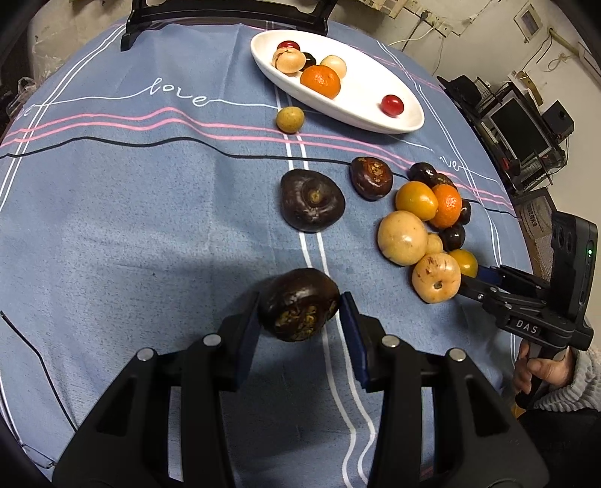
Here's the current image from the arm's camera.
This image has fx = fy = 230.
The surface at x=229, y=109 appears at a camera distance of 7 in.
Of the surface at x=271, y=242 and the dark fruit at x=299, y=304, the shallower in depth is the dark fruit at x=299, y=304.
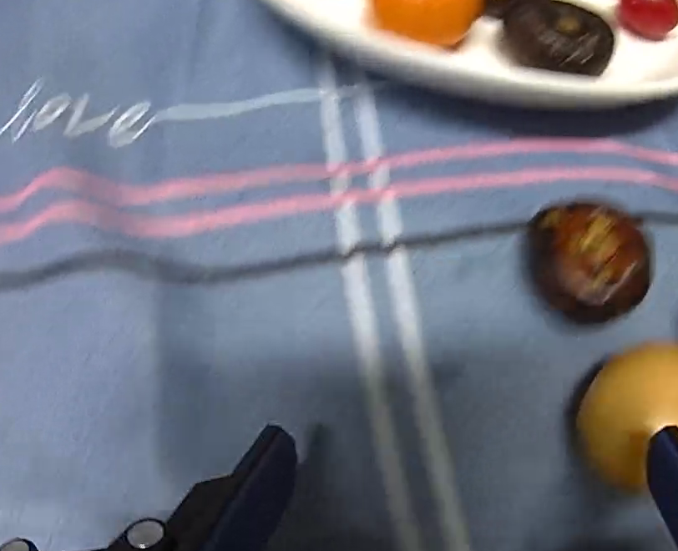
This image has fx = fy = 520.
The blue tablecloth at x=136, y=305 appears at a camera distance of 6 in.
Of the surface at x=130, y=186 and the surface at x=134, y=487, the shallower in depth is the surface at x=134, y=487.
